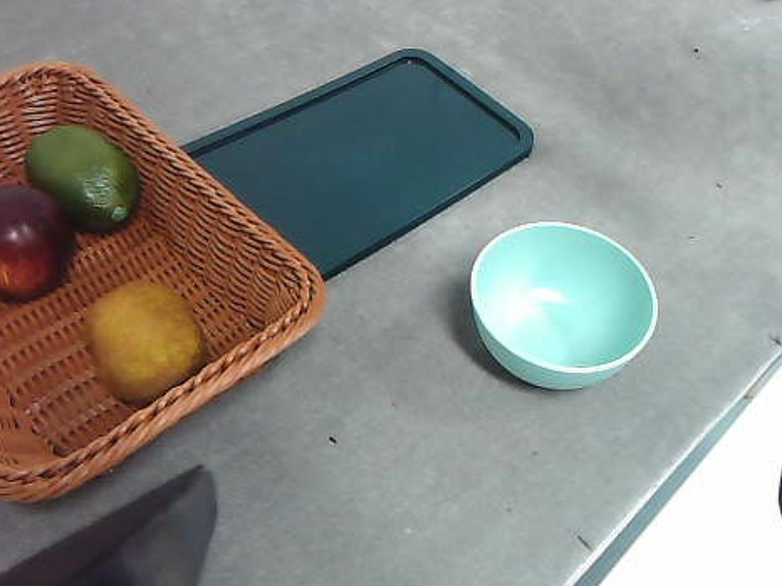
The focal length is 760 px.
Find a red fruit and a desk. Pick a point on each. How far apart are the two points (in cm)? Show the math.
Red fruit: pixel (15, 240), depth ≈ 43.4 cm
Desk: pixel (455, 450), depth ≈ 45.9 cm
Offset in the image plane ≈ 27.7 cm
Depth offset = 45.9 − 43.4 = 2.5 cm
Total distance = √(offset in the image plane² + depth offset²) = √(27.7² + 2.5²) = 27.8 cm
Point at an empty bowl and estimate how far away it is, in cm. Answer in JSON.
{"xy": [564, 304], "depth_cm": 53.1}
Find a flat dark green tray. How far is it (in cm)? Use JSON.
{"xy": [363, 148], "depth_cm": 61.0}
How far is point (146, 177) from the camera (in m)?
0.500
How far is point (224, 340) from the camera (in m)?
0.476
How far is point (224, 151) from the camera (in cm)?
58.4
